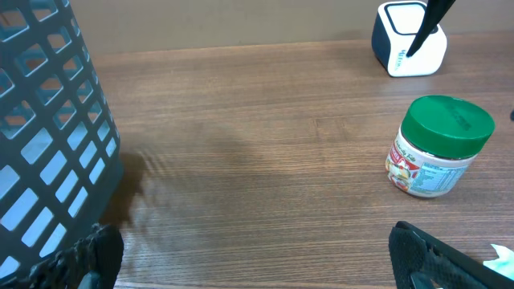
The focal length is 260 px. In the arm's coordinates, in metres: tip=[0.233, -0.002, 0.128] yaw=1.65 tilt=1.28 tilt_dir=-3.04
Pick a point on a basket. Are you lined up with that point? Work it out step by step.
Basket: pixel (61, 169)
Going straight down, the gripper lands: below the image
Error right in the image ≈ -0.158 m
Error up in the image ≈ 0.089 m
Image right, in the arm's axes = (cos(yaw), sin(yaw)) = (cos(1.65), sin(1.65)) = (-0.079, 0.997)
Image up, in the arm's axes = (-sin(yaw), cos(yaw)) = (-0.997, -0.079)
Move = error right × image right + error up × image up = -0.158 × (-0.079, 0.997) + 0.089 × (-0.997, -0.079) = (-0.076, -0.165) m
Goal = tip + move = (0.233, -0.002) + (-0.076, -0.165) = (0.157, -0.167) m
Length of the move = √((-0.076)² + (-0.165)²) = 0.182 m
Lined up (within 0.02 m)? 0.182 ≥ 0.02, so no
